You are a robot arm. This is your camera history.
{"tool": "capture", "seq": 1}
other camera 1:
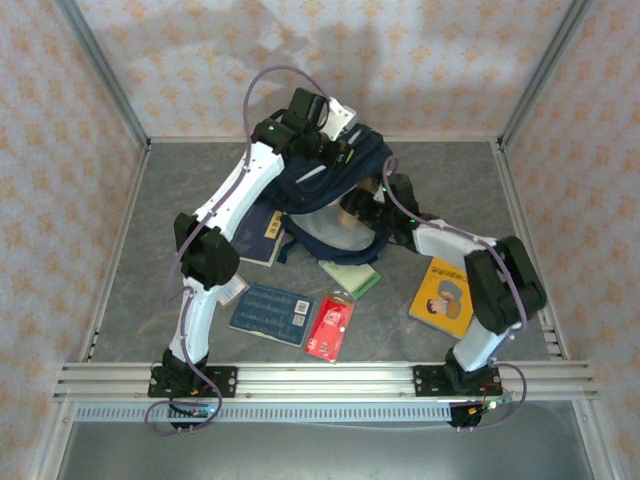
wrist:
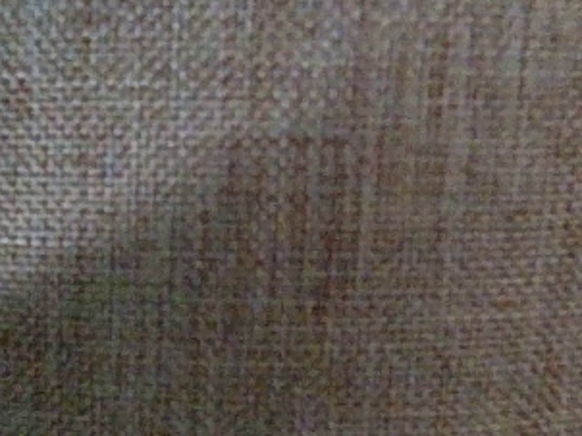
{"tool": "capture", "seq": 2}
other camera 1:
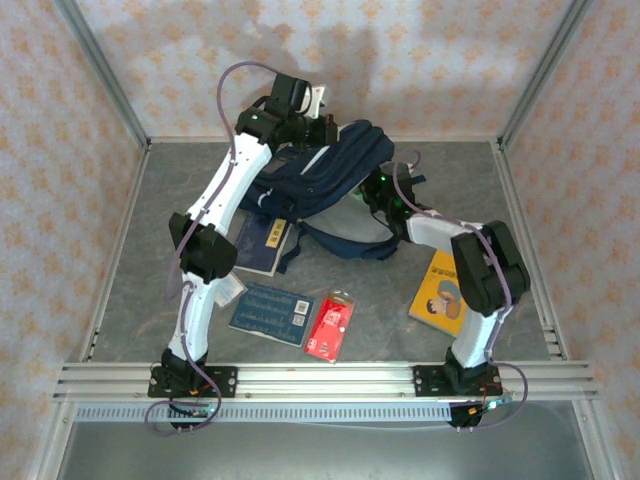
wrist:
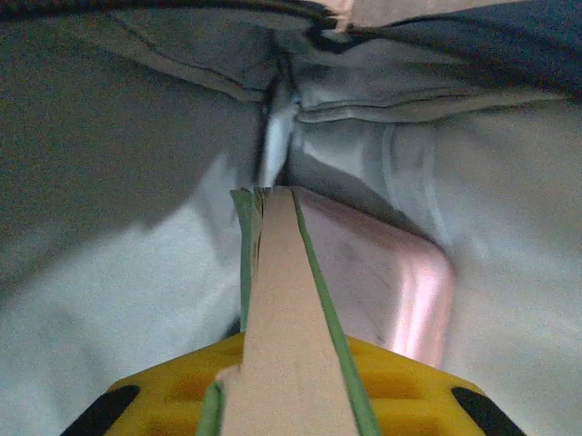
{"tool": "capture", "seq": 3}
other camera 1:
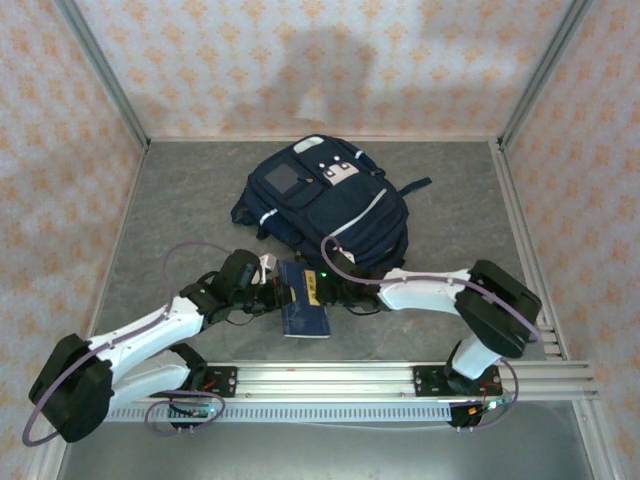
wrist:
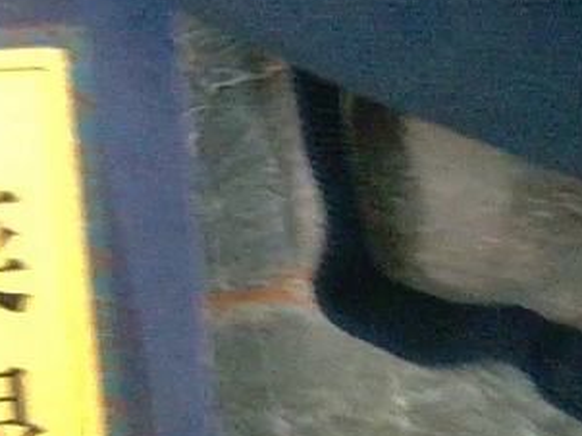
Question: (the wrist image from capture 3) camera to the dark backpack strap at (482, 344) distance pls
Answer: Looks like 9.7 centimeters.

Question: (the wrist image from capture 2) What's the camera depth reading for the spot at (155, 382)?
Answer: The depth is 6.5 centimeters.

